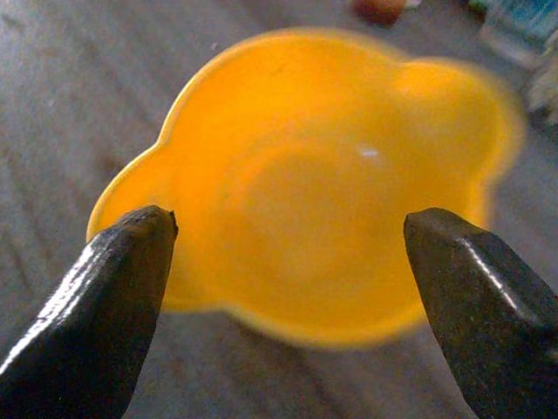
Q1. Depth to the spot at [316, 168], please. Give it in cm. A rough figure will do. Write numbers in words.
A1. Seventeen centimetres.

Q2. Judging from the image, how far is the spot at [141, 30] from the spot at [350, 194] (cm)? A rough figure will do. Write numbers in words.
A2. Sixteen centimetres.

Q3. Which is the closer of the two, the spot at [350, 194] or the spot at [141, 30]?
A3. The spot at [350, 194].

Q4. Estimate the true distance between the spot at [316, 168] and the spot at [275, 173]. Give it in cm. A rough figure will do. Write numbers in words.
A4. Two centimetres.

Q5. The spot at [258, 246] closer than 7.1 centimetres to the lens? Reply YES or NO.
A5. NO.

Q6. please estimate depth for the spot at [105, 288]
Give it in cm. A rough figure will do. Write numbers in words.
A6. Six centimetres.

